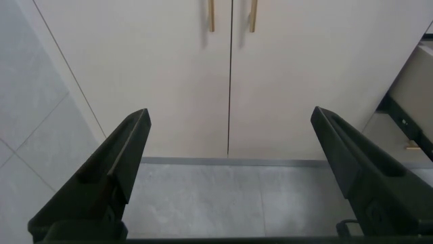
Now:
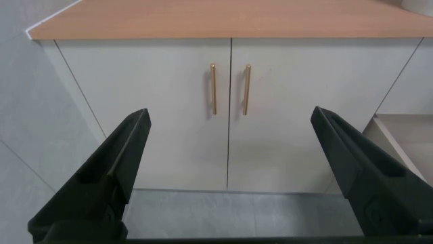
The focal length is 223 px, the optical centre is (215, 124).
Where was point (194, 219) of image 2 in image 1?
[189, 193]
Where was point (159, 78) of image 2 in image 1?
out of view
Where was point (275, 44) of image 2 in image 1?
out of view
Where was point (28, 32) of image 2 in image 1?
out of view
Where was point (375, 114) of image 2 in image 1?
[425, 35]
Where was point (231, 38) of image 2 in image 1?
out of view
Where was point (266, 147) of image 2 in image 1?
[278, 91]
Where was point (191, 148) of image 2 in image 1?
[184, 94]
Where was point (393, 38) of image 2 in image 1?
out of view
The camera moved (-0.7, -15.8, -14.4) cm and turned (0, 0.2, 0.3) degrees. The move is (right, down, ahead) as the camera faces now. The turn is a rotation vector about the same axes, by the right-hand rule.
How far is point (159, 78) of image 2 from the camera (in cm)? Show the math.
Match in image 1: out of view, so can't triangulate
Estimated depth: about 53.8 cm
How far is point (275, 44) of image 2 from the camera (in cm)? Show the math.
Match in image 1: out of view, so can't triangulate
Estimated depth: about 46.3 cm
